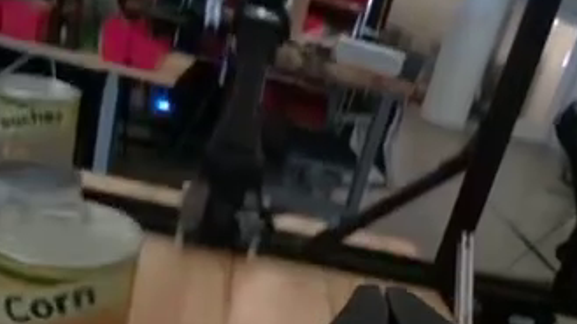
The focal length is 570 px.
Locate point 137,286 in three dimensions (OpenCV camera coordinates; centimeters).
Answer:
(-18.2, 15.2, 69.5)

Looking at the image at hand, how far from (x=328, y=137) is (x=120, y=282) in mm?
2780

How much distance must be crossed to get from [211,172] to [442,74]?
4501 millimetres

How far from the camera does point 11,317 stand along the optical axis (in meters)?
0.246

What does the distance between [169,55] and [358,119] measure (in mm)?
906

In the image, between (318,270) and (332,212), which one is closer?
(318,270)

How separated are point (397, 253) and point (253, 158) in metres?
0.302

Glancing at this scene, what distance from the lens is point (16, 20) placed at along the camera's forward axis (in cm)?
231.7

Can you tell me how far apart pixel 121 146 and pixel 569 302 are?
3149mm

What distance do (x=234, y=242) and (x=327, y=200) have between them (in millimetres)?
1852

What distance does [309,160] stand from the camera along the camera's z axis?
2.651 meters

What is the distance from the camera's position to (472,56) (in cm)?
499.6

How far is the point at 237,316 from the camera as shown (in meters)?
0.681

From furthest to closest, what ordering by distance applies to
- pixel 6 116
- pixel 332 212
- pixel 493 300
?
pixel 332 212 → pixel 493 300 → pixel 6 116

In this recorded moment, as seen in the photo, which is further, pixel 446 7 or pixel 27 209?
pixel 446 7

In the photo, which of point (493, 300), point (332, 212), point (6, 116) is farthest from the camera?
point (332, 212)

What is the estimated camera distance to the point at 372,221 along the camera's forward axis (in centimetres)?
86.1

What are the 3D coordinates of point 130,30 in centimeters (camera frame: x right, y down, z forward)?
(-62.7, -52.1, 241.0)

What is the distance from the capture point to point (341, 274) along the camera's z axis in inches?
34.01

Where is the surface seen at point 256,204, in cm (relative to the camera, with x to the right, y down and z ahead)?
(-4.7, 6.6, 88.0)

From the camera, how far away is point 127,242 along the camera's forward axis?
0.892ft

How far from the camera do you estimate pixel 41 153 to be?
0.484 metres
